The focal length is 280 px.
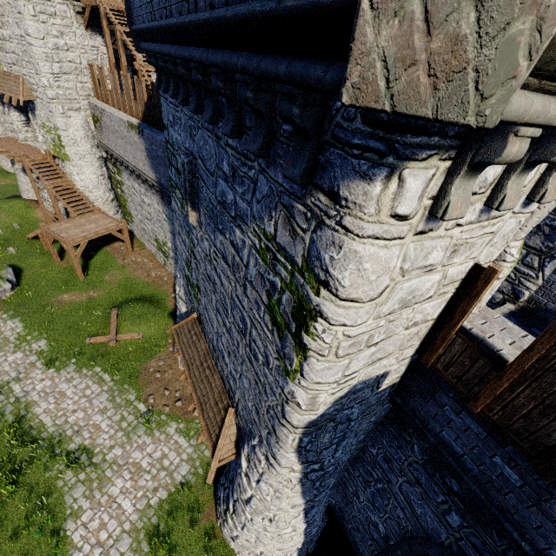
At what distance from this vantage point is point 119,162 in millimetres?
20891

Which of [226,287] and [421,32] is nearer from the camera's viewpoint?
[421,32]

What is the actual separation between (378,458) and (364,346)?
6.21 meters

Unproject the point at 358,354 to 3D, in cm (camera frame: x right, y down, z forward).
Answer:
(116, 110, 402)

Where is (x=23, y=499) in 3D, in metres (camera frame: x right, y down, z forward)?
(-9.58, 8.34, 10.45)

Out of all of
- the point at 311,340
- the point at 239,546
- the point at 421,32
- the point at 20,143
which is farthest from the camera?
the point at 20,143

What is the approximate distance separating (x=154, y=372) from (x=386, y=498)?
12.3 meters

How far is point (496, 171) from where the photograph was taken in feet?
9.50

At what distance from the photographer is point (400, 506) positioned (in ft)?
25.2

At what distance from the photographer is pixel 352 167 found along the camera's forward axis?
2.44m

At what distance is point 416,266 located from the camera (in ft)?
10.8

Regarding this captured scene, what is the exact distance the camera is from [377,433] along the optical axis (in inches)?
312

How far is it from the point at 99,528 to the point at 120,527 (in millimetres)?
715

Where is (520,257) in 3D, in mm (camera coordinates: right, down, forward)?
(5882, -495, 6734)

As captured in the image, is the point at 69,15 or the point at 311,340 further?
the point at 69,15

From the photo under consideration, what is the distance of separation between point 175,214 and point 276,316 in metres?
8.10

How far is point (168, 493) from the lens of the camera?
11.1 meters

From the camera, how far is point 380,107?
165 cm

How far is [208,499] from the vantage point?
36.6 ft

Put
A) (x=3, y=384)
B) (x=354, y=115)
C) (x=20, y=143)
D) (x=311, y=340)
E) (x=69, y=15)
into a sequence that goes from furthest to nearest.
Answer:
(x=20, y=143) > (x=69, y=15) > (x=3, y=384) > (x=311, y=340) > (x=354, y=115)

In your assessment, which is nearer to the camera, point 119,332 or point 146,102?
point 146,102

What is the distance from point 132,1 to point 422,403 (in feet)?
39.5

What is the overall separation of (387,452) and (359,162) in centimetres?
821
